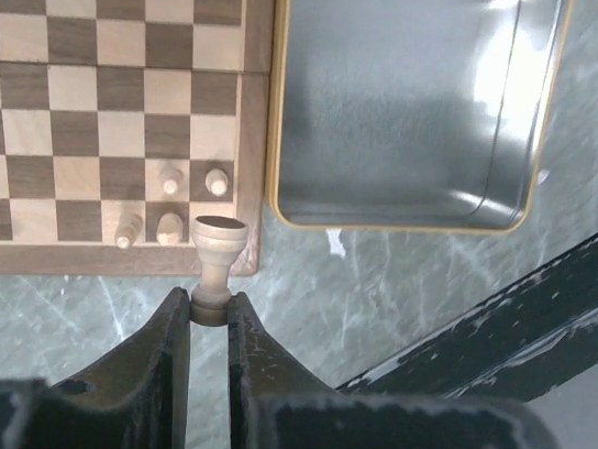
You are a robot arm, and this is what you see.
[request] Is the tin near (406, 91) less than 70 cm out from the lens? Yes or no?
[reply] Yes.
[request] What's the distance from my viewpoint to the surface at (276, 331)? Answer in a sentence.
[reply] It's roughly 39.5 cm from the lens.
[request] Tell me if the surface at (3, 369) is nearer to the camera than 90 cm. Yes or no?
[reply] Yes.
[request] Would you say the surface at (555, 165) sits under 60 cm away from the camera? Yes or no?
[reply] Yes.
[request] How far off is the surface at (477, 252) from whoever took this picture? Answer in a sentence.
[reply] The camera is 41.9 cm from the surface at (477, 252).
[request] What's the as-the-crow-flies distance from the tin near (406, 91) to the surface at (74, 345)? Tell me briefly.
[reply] Roughly 32.3 cm in a straight line.
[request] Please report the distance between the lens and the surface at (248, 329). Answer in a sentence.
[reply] It's about 10.3 cm away.
